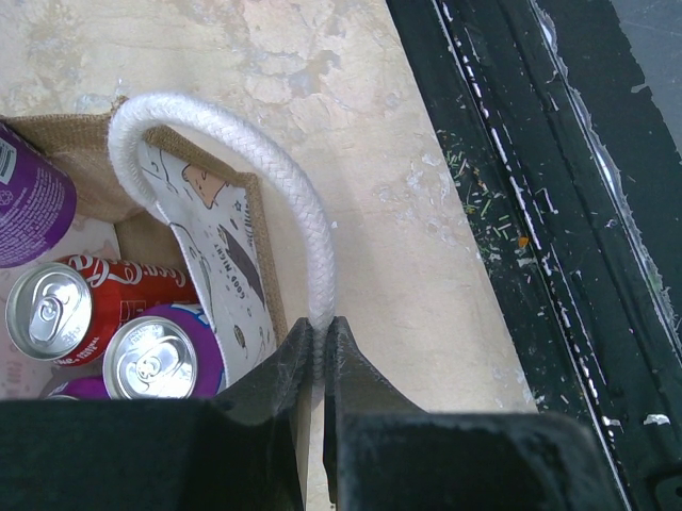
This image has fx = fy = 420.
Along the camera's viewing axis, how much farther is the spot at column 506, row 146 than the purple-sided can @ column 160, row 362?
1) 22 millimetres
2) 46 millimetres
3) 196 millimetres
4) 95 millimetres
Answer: 4)
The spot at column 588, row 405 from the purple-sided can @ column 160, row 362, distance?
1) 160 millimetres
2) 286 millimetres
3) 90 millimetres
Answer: 2)
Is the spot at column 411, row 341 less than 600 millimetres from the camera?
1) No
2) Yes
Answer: 2)
